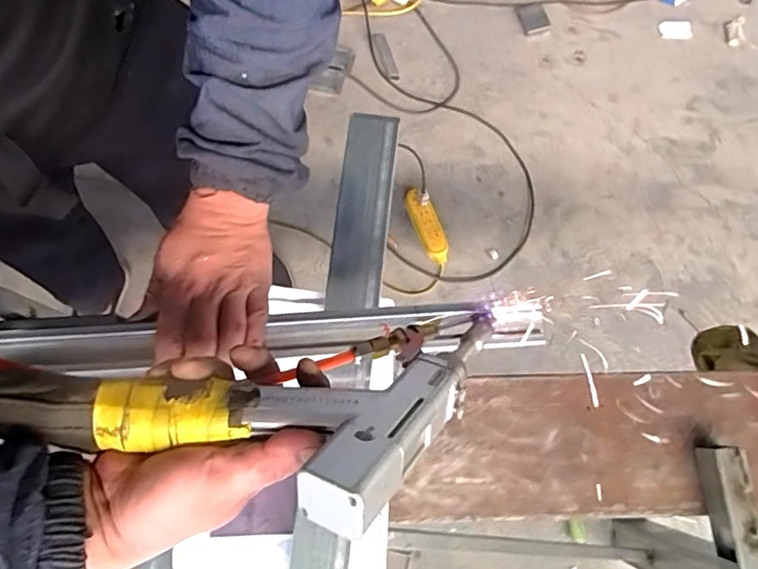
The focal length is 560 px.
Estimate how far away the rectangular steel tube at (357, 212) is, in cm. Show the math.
Opposite edges: (374, 114), (351, 311)
Real size ≈ 22.7 cm
Size in the image = √((374 - 351)² + (311 - 114)²) = 198 px
Distance = focal length × real size / size in the image = 560 × 22.7 / 198 = 64.2 cm
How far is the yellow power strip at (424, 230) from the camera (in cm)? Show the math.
Opposite edges: (410, 188), (445, 264)
Real size ≈ 20.4 cm
Size in the image = √((445 - 410)² + (264 - 188)²) = 84 px
Distance = focal length × real size / size in the image = 560 × 20.4 / 84 = 136.0 cm
